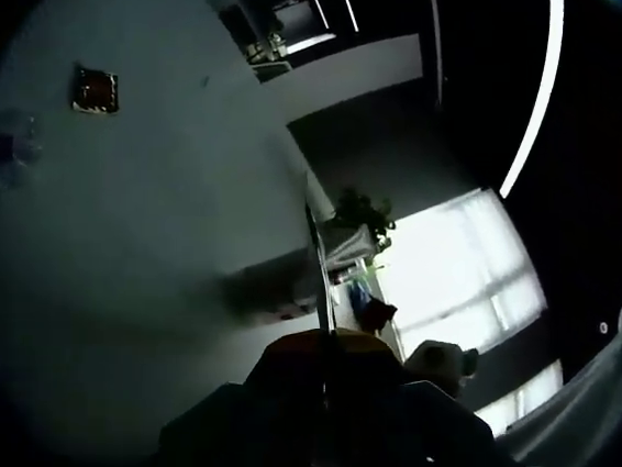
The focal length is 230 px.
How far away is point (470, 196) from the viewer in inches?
93.26

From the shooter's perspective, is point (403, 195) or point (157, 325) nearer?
point (157, 325)

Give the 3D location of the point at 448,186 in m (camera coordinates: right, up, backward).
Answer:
(1.742, 0.583, -2.522)

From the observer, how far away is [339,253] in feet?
0.855

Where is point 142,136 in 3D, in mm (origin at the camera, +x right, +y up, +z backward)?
(-197, 108, -199)

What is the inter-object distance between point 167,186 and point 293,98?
2896 millimetres

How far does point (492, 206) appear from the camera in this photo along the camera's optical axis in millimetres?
2214

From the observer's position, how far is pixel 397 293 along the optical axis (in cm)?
232.1

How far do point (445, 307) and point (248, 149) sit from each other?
240.3cm

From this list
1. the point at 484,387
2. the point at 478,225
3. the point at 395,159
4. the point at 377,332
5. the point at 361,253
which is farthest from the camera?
the point at 395,159

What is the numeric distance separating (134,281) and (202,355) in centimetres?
9.9

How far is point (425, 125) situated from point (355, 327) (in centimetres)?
323.9

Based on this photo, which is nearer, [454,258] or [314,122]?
[454,258]

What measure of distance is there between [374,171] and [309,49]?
6.275ft

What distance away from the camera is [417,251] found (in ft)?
7.908

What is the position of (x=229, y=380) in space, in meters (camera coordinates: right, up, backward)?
(-0.092, -0.163, -0.208)

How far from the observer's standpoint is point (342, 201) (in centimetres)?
112.8

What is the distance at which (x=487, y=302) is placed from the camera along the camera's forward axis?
1.876 m

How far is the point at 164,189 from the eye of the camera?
223 millimetres

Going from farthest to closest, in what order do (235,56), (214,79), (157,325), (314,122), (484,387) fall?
(314,122), (484,387), (235,56), (214,79), (157,325)

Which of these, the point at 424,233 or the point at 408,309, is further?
the point at 424,233

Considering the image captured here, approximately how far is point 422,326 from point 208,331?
7.940ft

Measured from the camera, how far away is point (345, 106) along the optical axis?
3438 millimetres
